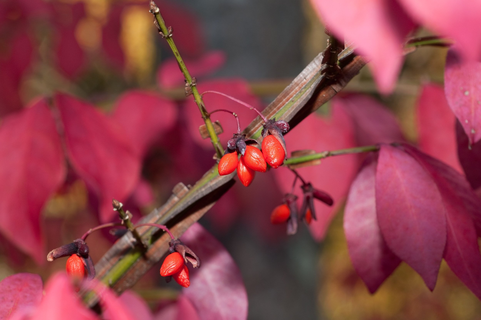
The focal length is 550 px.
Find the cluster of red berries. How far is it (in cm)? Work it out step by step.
Position in the image: (254, 153)
Edge pixels: (220, 174), (288, 128)
Apparent size = √((288 - 220)² + (174 - 128)²) = 82 px
Physical size ≈ 1.7 cm
Depth = focal length · physical size / apparent size = 550 · 1.7 / 82 = 11.4 cm
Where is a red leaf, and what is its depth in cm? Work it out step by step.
Position in the image: (410, 212)
Edge pixels: (388, 146), (433, 287)
Apparent size = √((433 - 388)² + (287 - 146)²) = 148 px
Physical size ≈ 3.6 cm
Depth = focal length · physical size / apparent size = 550 · 3.6 / 148 = 13.4 cm
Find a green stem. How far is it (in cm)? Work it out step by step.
Position in the image: (330, 154)
Edge pixels: (284, 162), (378, 146)
Apparent size = √((378 - 284)² + (162 - 146)²) = 95 px
Physical size ≈ 2.4 cm
Depth = focal length · physical size / apparent size = 550 · 2.4 / 95 = 13.9 cm
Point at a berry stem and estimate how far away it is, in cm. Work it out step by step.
Position in the image: (238, 101)
Edge pixels: (204, 91), (267, 118)
Apparent size = √((267 - 204)² + (118 - 91)²) = 69 px
Physical size ≈ 1.5 cm
Depth = focal length · physical size / apparent size = 550 · 1.5 / 69 = 12.0 cm
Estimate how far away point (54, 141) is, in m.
0.18
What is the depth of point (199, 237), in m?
0.15
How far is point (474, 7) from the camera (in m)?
0.09
